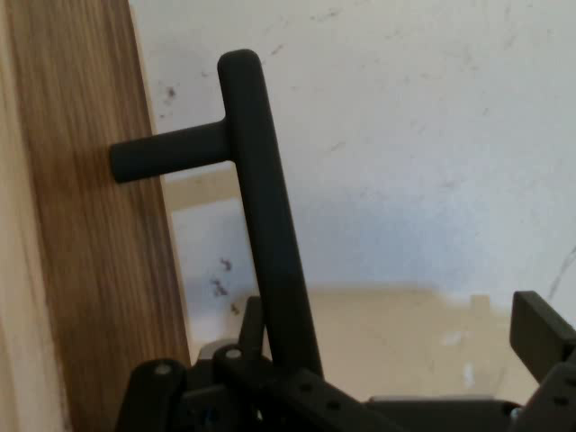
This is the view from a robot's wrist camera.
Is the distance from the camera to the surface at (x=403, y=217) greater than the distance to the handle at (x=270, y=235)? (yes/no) Yes.
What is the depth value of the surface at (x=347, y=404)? 102 mm.
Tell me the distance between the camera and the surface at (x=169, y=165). 176 mm.
